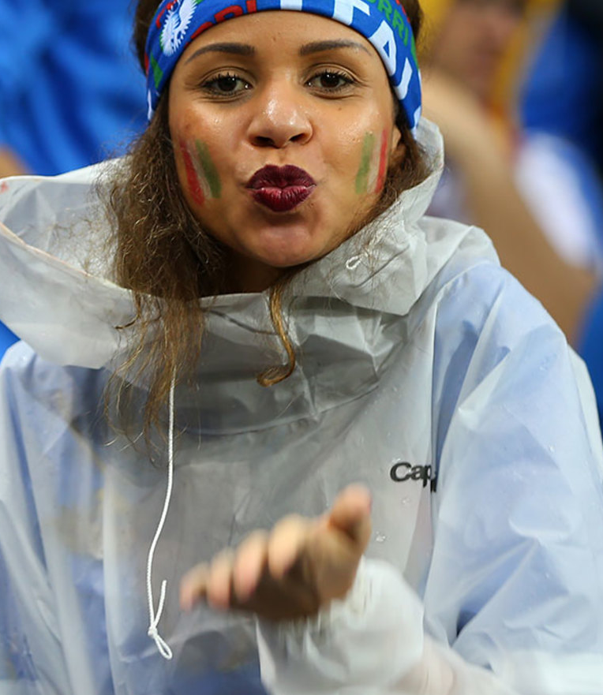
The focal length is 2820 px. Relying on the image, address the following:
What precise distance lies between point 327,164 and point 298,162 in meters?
0.06

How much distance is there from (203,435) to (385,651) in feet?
2.37

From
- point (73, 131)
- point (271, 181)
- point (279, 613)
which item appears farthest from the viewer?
point (73, 131)

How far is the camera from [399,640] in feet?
7.91

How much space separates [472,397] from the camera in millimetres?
2829

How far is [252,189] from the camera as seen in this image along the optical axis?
2876 mm

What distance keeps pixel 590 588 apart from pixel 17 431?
0.91 m

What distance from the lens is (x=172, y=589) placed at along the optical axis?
120 inches

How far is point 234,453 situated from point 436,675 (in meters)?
0.66

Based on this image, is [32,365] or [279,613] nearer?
[279,613]

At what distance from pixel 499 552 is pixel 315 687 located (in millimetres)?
302

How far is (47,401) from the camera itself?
127 inches

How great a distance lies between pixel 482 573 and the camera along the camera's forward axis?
8.78 feet

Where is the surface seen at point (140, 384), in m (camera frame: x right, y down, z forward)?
(-0.17, 0.04, 3.03)

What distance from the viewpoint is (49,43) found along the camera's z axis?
17.0ft

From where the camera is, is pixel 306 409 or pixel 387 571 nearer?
pixel 387 571

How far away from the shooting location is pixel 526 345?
285cm

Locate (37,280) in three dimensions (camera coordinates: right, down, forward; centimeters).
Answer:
(-28, -7, 303)

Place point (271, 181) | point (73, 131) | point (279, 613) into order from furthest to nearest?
point (73, 131) > point (271, 181) > point (279, 613)

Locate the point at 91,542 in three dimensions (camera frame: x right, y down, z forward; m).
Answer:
(-0.23, 0.22, 3.12)

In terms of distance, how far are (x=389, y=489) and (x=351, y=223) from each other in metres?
0.28

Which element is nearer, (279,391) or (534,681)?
(534,681)

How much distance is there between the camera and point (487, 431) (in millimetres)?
2772
